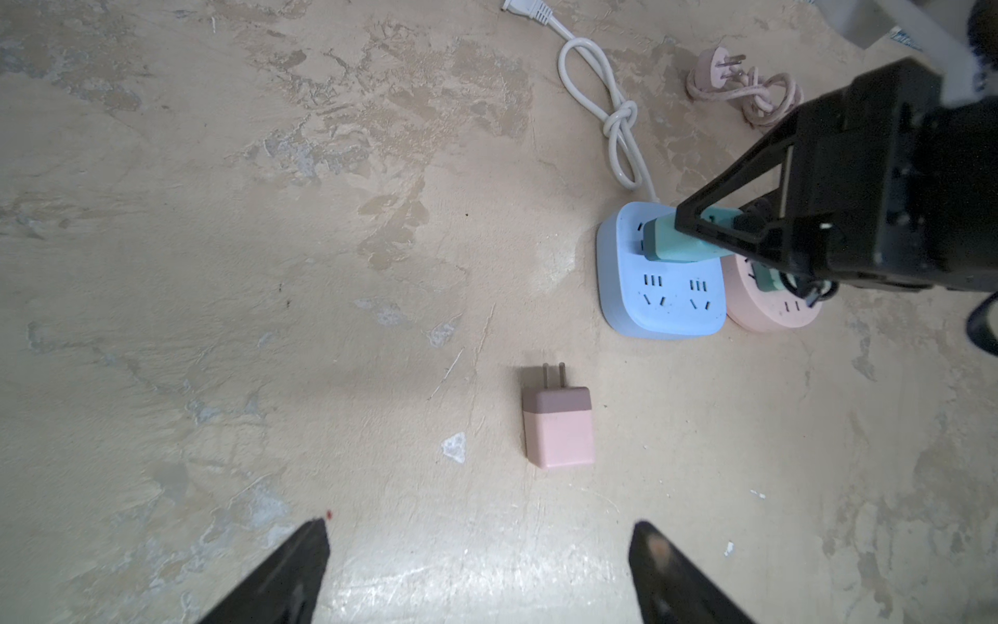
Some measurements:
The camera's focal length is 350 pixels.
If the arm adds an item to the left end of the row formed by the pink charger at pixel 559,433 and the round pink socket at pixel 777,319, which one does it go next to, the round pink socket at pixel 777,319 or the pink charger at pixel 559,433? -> the pink charger
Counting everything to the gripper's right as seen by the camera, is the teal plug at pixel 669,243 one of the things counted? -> yes
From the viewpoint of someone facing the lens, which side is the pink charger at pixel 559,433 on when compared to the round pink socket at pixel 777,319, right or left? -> right
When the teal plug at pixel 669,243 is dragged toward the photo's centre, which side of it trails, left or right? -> right
